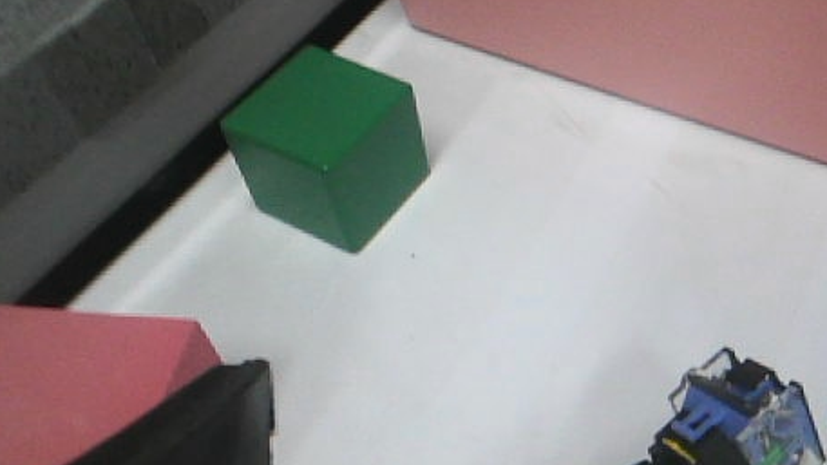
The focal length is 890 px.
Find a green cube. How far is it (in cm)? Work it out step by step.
Pixel: (324, 142)
Edge pixels: (262, 82), (398, 204)
Size in the image = √((398 - 262)² + (204 - 82)²) = 183 px
Real size ≈ 6.5 cm
Distance from the camera = focal length × real size / size in the image = 890 × 6.5 / 183 = 31.6 cm
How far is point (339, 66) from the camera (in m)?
0.320
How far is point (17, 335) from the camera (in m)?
0.240
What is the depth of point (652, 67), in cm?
34.9
